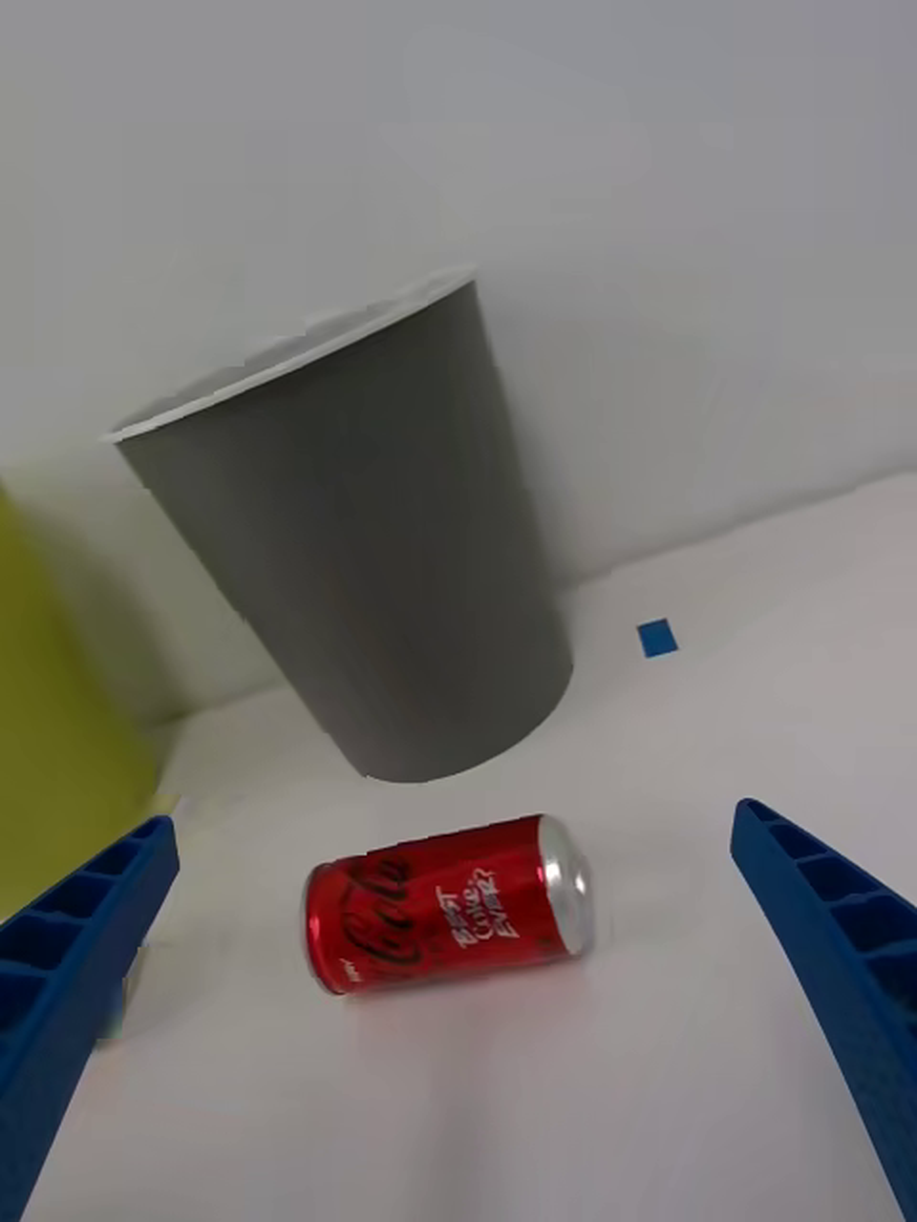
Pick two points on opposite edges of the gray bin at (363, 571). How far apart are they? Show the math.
True size ≈ 27.8 cm
Edges: (283, 341), (482, 761)
Size in the image = √((482 − 283)² + (761 − 341)²) = 465 px
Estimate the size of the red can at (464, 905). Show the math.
True size ≈ 11.6 cm
Edges: (305, 938), (590, 879)
Size in the image = √((590 − 305)² + (938 − 879)²) = 291 px
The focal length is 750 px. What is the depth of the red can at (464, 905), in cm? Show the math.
Depth = focal length × true size / size in the image = 750 × 11.6 / 291 = 29.9 cm
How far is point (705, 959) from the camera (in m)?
0.267
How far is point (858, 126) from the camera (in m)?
0.416
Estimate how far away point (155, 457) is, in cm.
32.1
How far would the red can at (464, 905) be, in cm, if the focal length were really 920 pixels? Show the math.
Depth = focal length × true size / size in the image = 920 × 11.6 / 291 = 36.7 cm
